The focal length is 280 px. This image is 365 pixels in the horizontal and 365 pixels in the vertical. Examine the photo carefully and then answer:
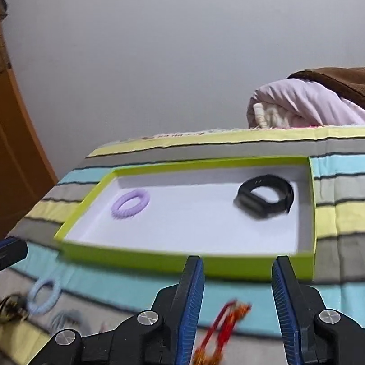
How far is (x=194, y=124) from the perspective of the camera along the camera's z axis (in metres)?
1.440

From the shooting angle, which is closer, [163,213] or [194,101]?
[163,213]

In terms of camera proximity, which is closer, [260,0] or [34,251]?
[34,251]

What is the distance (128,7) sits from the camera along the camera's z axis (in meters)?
1.112

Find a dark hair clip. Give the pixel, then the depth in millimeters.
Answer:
(9, 309), 259 millimeters

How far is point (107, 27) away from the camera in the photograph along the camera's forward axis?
3.767ft

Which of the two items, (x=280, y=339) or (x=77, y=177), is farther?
(x=77, y=177)

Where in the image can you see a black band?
(265, 196)

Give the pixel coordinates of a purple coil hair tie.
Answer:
(131, 203)

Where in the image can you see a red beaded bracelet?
[221,332]

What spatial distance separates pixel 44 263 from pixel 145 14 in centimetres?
120.7

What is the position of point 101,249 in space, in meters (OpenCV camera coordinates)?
(-0.083, 0.065, 0.266)

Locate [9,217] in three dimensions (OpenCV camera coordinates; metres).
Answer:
(-0.895, 0.159, 1.208)

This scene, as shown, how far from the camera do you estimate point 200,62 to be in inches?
50.66

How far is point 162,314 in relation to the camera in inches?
3.30

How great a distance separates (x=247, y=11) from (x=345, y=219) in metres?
1.294

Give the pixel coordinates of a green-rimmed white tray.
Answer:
(188, 255)

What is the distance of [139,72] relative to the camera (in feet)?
4.195

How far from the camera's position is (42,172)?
1.088 meters

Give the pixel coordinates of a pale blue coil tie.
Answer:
(43, 296)

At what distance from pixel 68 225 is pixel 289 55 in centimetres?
139.9

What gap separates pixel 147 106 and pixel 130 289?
122.1cm

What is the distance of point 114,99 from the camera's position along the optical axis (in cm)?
133.1
